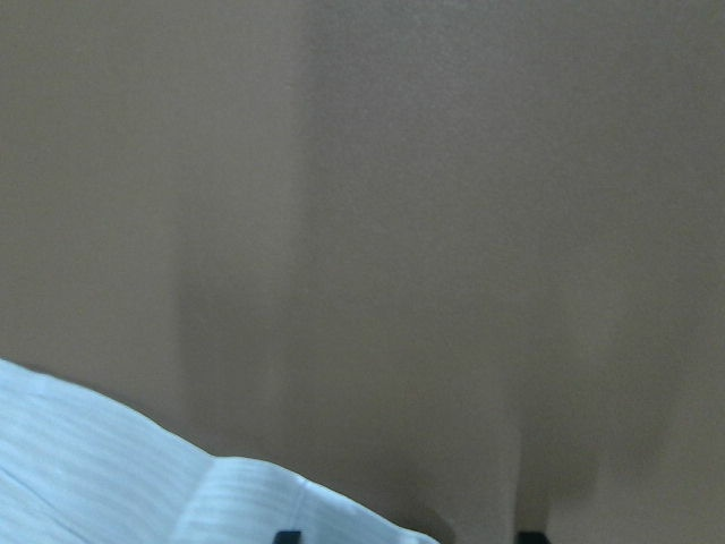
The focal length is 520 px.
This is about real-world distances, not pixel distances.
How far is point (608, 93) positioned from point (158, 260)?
136 mm

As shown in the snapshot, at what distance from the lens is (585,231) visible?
0.144m

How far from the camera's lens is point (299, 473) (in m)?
0.158

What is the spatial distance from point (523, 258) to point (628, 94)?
0.169 ft

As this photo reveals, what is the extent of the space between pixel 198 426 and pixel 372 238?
7.8cm

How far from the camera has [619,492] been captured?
5.89 inches

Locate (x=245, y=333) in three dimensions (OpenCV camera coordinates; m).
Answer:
(-0.035, 0.019, 0.156)

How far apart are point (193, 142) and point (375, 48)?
5.8 cm

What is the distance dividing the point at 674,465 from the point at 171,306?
15.2cm

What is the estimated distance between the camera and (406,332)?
15.1 centimetres

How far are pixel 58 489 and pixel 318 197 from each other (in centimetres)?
12.0

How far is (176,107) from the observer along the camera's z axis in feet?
0.497

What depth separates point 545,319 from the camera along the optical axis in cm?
14.7

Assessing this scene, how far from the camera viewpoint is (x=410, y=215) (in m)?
0.148

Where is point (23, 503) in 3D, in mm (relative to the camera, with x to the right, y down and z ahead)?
(-106, 73, 162)

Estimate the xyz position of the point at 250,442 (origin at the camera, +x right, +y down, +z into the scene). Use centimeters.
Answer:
(-3.4, 5.2, 15.8)

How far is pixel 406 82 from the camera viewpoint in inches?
5.71

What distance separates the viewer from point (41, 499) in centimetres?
16.1
